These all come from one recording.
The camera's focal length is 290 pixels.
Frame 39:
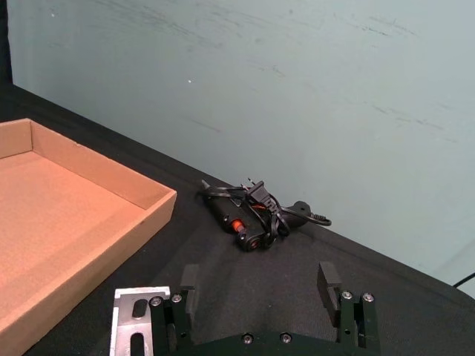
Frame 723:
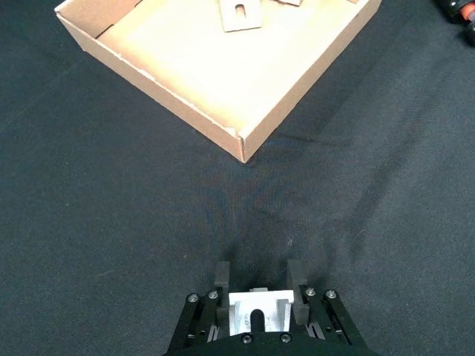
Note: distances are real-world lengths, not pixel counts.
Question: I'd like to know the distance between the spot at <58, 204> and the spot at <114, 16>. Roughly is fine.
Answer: 186 mm

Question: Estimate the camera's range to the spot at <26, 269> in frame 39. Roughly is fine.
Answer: 220 mm

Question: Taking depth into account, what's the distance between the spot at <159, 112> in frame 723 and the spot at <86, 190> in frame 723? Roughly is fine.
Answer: 86 mm

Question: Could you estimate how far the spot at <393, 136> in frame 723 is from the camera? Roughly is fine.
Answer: 228 mm

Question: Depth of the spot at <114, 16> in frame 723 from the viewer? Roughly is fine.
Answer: 280 mm

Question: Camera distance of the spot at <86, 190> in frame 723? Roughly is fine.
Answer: 226 mm

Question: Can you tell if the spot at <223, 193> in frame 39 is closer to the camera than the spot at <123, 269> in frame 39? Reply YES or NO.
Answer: NO

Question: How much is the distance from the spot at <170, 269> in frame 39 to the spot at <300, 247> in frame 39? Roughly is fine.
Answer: 164 mm

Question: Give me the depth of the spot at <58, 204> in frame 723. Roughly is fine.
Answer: 223 mm

